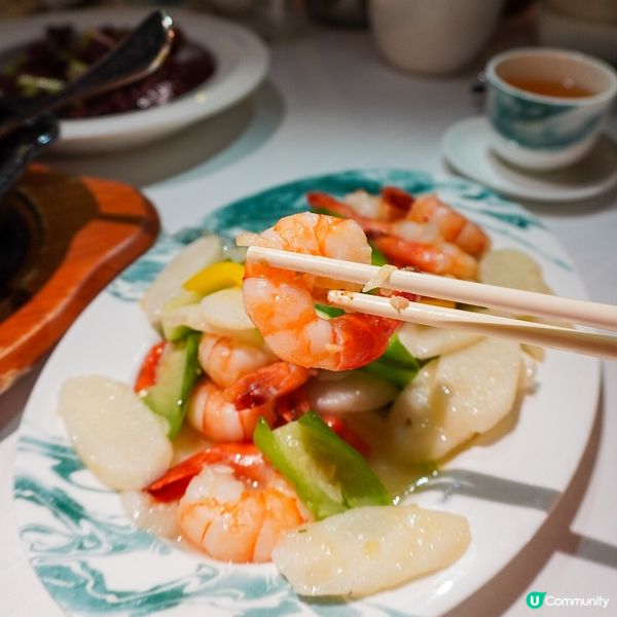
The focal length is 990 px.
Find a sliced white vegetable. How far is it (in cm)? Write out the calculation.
Location: (369, 549)
Endpoints: (277, 566), (468, 533)
Size in the image = √((468 − 277)² + (566 − 533)²) = 194 px
Physical size ≈ 6.0 cm
Distance from the camera = focal length × physical size / size in the image = 990 × 6.0 / 194 = 30.6 cm
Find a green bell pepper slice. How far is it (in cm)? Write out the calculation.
Location: (320, 466)
Endpoints: (258, 423), (389, 504)
Size in the image = √((389 − 258)² + (504 − 423)²) = 154 px
Physical size ≈ 5.2 cm
Distance from the camera = focal length × physical size / size in the image = 990 × 5.2 / 154 = 33.4 cm
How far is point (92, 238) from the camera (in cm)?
44.2
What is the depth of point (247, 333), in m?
0.358
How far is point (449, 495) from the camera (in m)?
0.323
